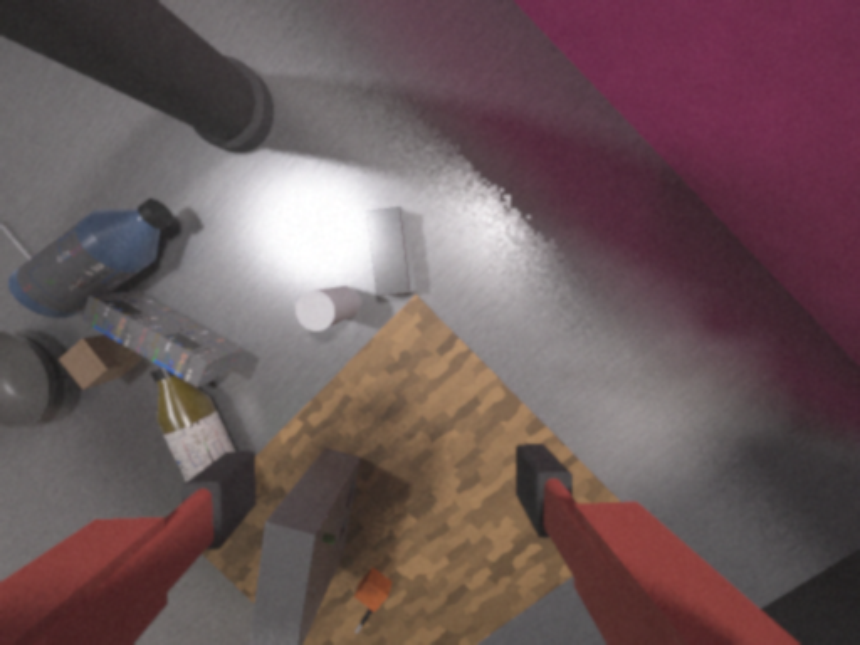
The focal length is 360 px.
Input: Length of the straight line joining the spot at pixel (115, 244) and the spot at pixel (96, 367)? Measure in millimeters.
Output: 153
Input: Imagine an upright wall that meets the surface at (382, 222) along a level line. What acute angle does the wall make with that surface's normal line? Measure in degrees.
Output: 0
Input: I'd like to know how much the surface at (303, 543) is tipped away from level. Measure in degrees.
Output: 1
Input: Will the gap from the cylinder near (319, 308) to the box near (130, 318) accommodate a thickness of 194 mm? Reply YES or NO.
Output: NO
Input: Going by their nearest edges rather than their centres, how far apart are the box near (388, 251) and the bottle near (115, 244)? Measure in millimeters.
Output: 221
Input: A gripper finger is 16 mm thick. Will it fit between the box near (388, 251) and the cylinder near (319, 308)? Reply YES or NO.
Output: YES
